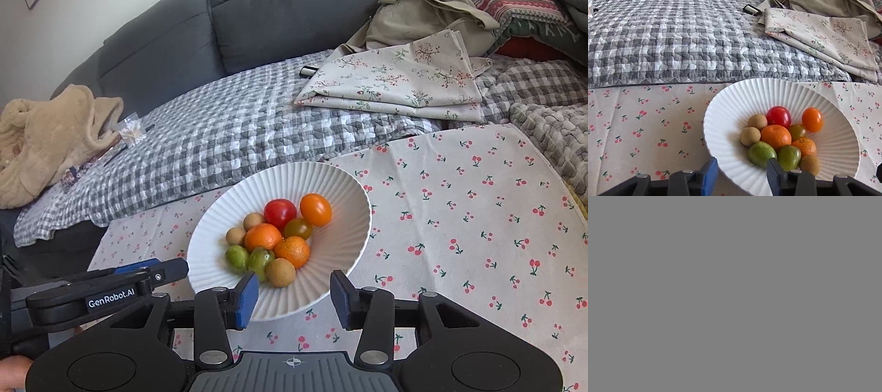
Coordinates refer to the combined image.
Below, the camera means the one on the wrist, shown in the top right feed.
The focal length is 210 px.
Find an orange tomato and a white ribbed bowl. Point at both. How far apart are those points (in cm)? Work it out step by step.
Orange tomato: at (812, 119), depth ≈ 28.4 cm
White ribbed bowl: at (838, 145), depth ≈ 27.3 cm
Difference in the image plane ≈ 5.3 cm
Depth difference = 28.4 − 27.3 = 1.1 cm
Distance = √(difference in the image plane² + depth difference²) = √(5.3² + 1.1²) = 5.4 cm
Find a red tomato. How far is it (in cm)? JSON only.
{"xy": [779, 116], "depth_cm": 28.5}
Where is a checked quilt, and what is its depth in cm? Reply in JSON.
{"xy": [660, 42], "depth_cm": 35.0}
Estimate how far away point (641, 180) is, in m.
0.09
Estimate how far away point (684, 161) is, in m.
0.25
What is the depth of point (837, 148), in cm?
27.0
